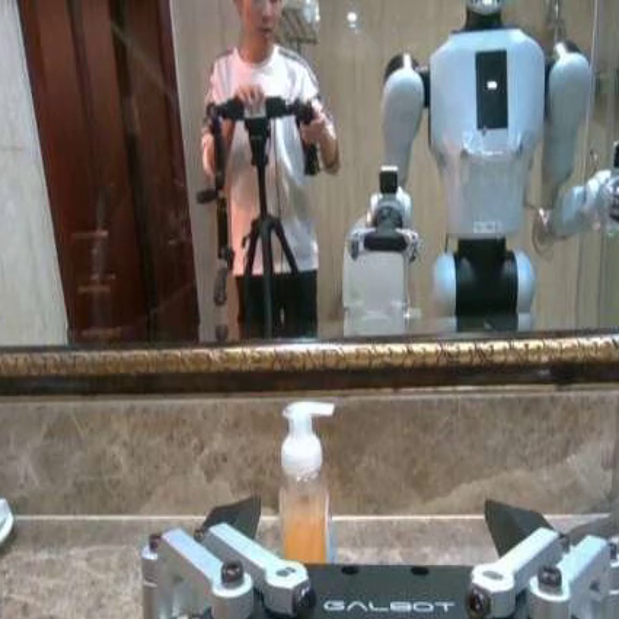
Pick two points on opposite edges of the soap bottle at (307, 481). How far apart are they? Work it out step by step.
True span ≈ 4.3 cm
Edges: (283, 481), (326, 482)
Apparent span = √((326 − 283)² + (482 − 481)²) = 43 px
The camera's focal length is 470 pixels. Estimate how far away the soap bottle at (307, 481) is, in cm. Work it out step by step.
Depth = focal length × true span ÷ apparent span = 470 × 4.3 ÷ 43 = 47.0 cm
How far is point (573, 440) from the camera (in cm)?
56.2
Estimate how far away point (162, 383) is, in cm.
58.7
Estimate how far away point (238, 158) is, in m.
1.592
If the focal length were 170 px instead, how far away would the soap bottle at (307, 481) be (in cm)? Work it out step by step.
Depth = focal length × true span ÷ apparent span = 170 × 4.3 ÷ 43 = 17.0 cm
